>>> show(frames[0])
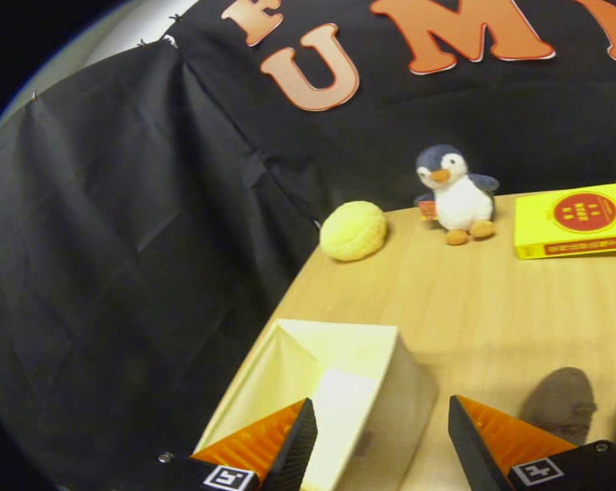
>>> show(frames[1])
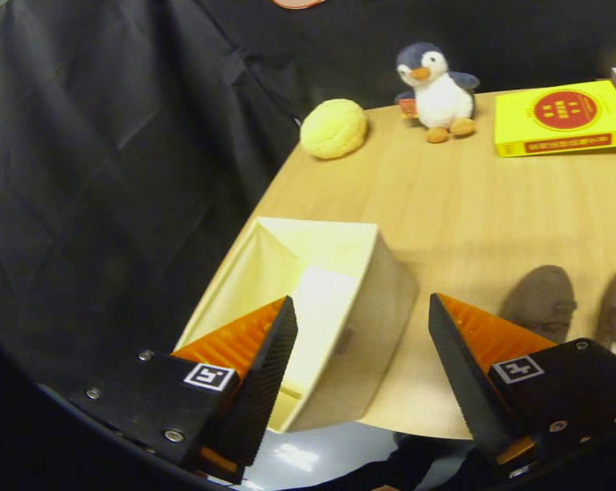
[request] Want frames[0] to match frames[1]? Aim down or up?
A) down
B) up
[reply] A) down
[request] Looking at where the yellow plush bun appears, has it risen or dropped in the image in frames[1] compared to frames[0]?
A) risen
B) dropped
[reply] A) risen
